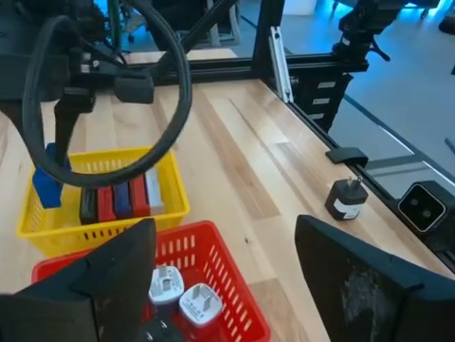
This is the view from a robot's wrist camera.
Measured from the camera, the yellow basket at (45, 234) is 10 in away.
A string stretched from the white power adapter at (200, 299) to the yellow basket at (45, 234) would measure 6 in.
